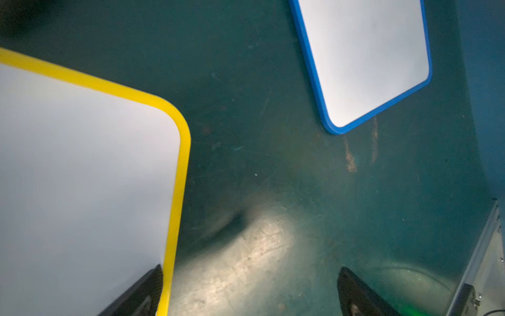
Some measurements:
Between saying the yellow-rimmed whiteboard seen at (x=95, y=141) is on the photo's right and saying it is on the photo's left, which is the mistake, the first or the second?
the first
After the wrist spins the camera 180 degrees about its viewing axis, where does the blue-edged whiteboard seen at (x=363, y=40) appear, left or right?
left
